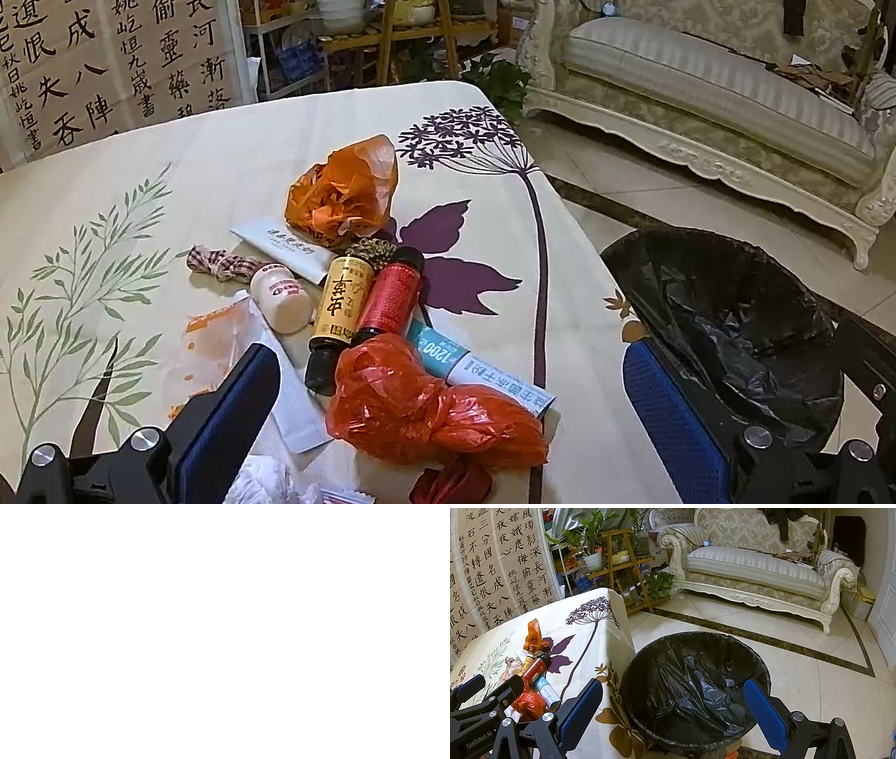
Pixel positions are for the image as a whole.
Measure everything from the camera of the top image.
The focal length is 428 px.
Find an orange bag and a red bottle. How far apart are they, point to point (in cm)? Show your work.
Orange bag: at (345, 185), depth ≈ 22.8 cm
Red bottle: at (385, 299), depth ≈ 19.8 cm
Gap in the image plane ≈ 6.3 cm
Depth gap = 22.8 − 19.8 = 3.0 cm
Straight-line distance = √(gap in the image plane² + depth gap²) = √(6.3² + 3.0²) = 7.0 cm
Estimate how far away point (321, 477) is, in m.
0.15
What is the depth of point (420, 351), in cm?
19.5
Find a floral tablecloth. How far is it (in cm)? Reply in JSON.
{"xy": [97, 194], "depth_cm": 30.6}
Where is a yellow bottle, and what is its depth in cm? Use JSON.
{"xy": [339, 303], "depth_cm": 19.4}
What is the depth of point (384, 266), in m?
0.22
